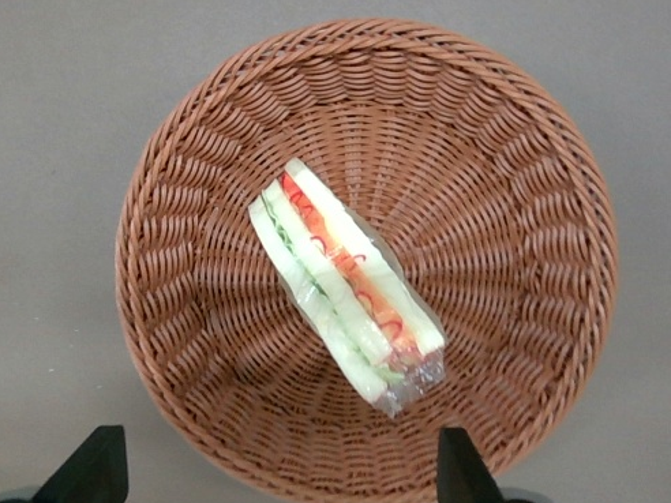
camera to the sandwich at column 347, row 285 longer than camera to the spot at column 356, row 11? Yes or no? Answer: No
Estimate the distance between the camera and the round reddish-brown wicker basket at column 213, row 136. Answer: Depth: 31.3 cm.
If you measured straight from the spot at column 356, row 11 to the sandwich at column 347, row 285 with a ruler, what would you get? Answer: It comes to 18.8 cm.
Tell me the distance from the viewpoint to the spot at column 632, row 183. Answer: I'd estimate 35.5 cm.
What distance is the spot at column 207, row 289 from the camera at? Answer: Depth: 35.1 cm.
